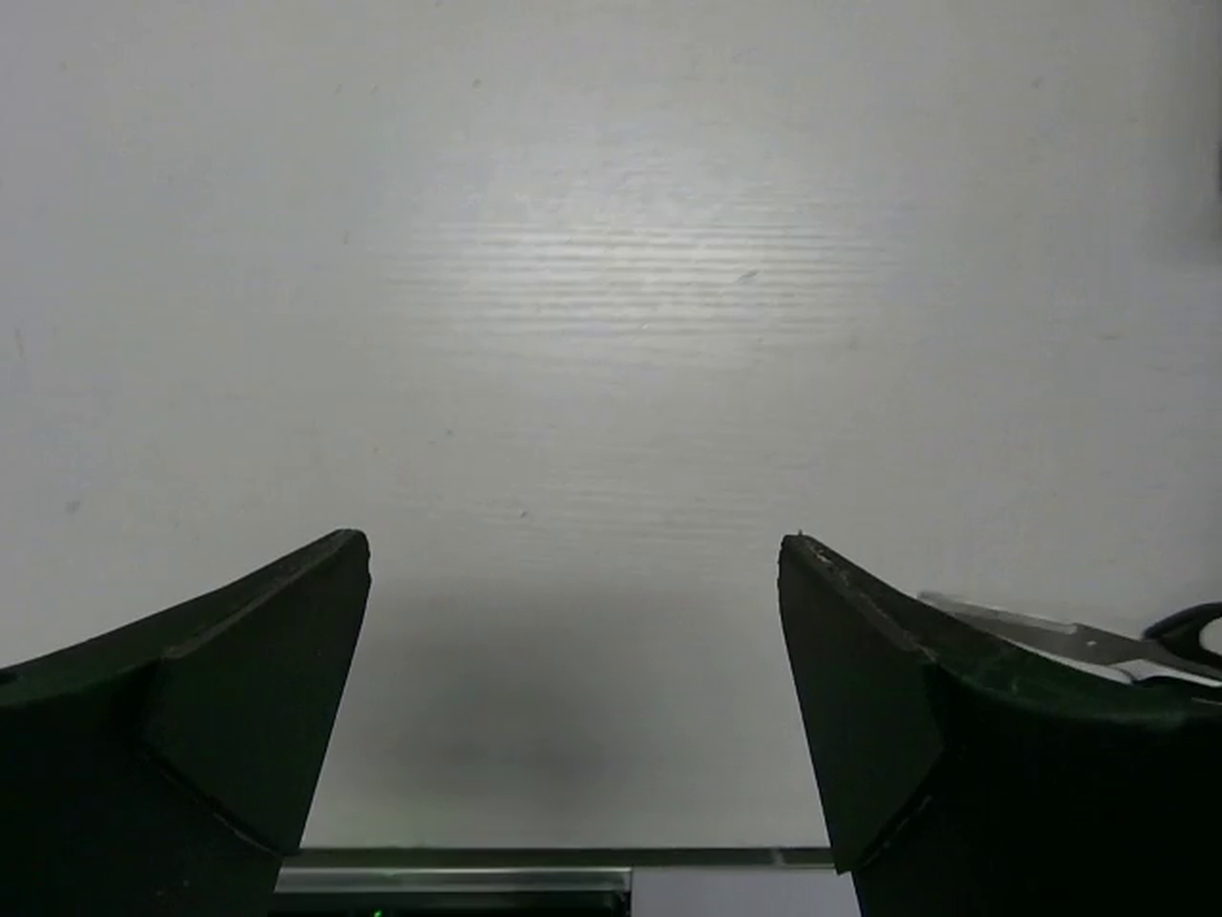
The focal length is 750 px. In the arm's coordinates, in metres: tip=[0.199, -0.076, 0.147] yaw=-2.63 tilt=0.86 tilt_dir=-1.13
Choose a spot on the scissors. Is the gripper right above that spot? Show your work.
Scissors: at (1169, 650)
Going straight down, the gripper lands at: (555, 498)
Offset right in the image ≈ 0.244 m
Offset up in the image ≈ -0.060 m
Image right, in the arm's axes = (cos(yaw), sin(yaw)) = (cos(-2.63), sin(-2.63)) = (-0.872, -0.490)
Image up, in the arm's axes = (-sin(yaw), cos(yaw)) = (0.490, -0.872)
Move = offset right × image right + offset up × image up = 0.244 × (-0.872, -0.490) + (-0.060) × (0.490, -0.872) = (-0.242, -0.067) m
Goal = tip + move = (0.199, -0.076) + (-0.242, -0.067) = (-0.043, -0.143) m
Distance to move = √((-0.242)² + (-0.067)²) = 0.251 m
Lined up (within 0.02 m)? 0.251 ≥ 0.02, so no
